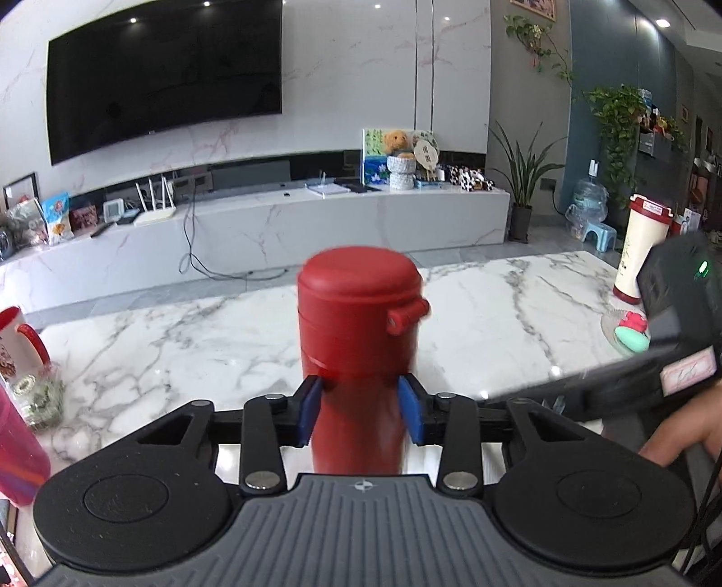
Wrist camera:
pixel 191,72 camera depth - 1.101 m
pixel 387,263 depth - 0.129 m
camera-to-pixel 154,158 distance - 1.315 m
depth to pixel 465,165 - 1.833 m
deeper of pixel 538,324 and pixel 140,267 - Pixel 140,267
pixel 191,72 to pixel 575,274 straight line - 1.625 m
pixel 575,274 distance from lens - 0.578 m
